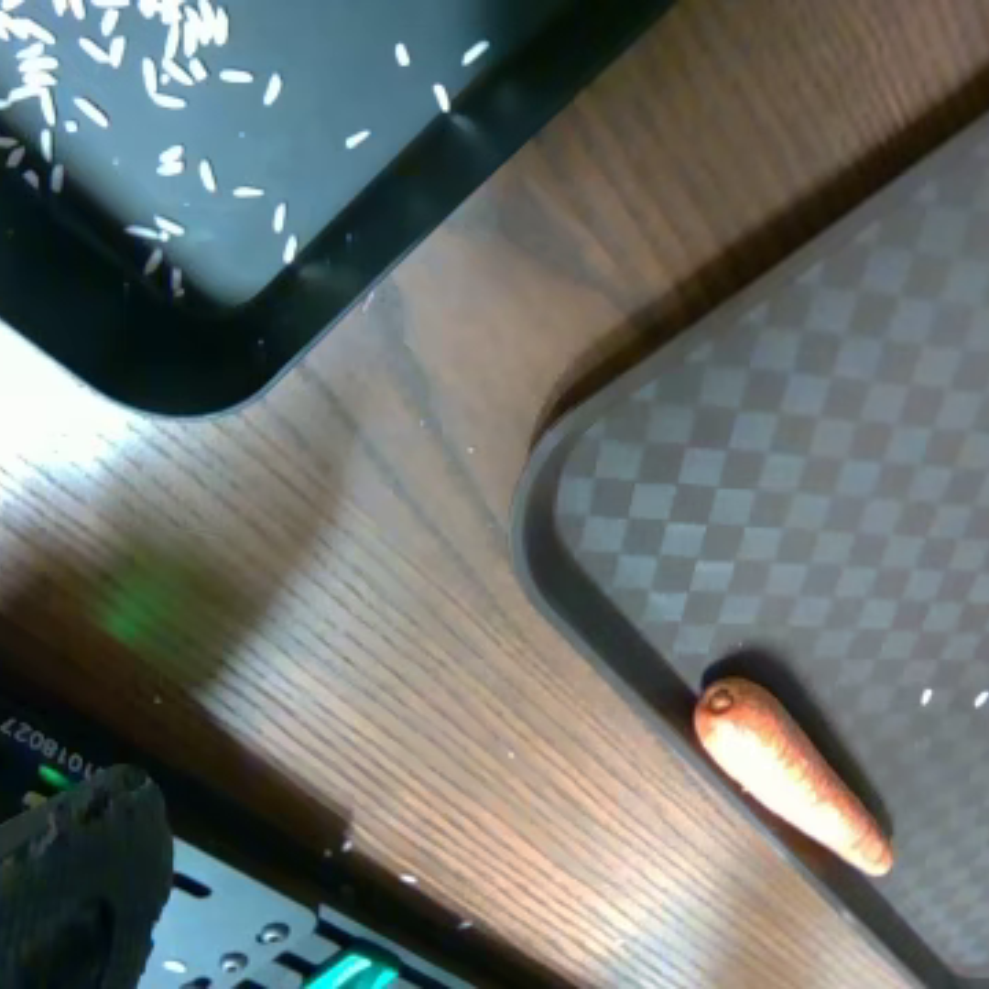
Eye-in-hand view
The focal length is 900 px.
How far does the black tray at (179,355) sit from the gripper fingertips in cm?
15.0
